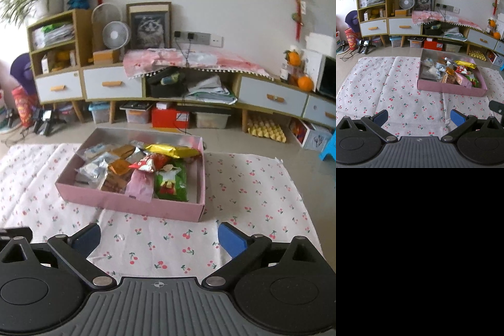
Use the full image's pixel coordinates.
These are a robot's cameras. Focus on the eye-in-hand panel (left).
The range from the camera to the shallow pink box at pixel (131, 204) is 11.5 in.
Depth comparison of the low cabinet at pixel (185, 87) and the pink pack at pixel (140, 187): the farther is the low cabinet.
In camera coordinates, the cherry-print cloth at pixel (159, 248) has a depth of 10.4 in.
